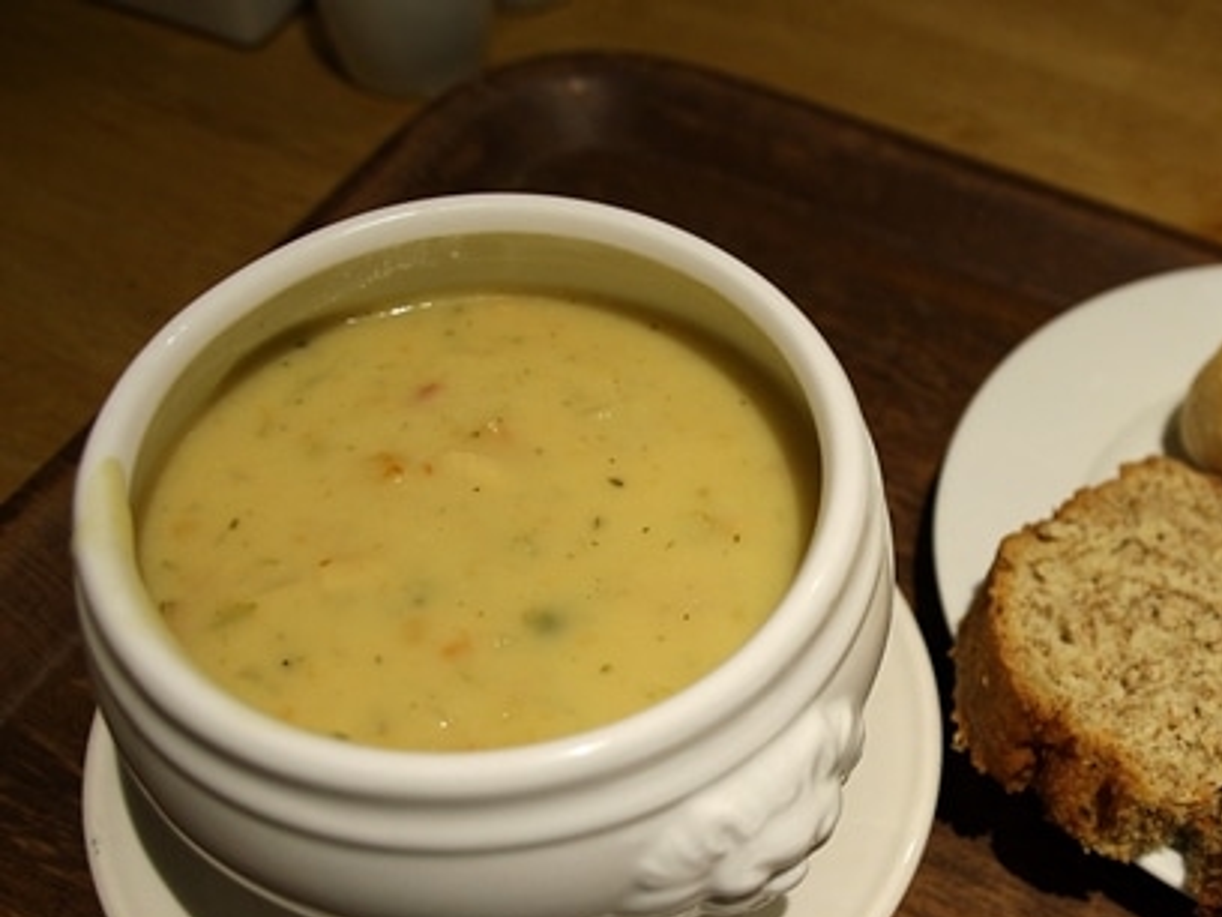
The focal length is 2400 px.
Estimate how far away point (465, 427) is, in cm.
39.4
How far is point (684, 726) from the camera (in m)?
0.34
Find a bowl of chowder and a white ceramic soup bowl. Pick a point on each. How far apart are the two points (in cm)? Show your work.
Bowl of chowder: at (486, 573), depth ≈ 37.2 cm
White ceramic soup bowl: at (528, 801), depth ≈ 33.8 cm
Difference across the image ≈ 3.4 cm
Depth difference = 37.2 - 33.8 = 3.4 cm
Straight-line distance = √(difference across the image² + depth difference²) = √(3.4² + 3.4²) = 4.8 cm
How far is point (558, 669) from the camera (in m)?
0.36
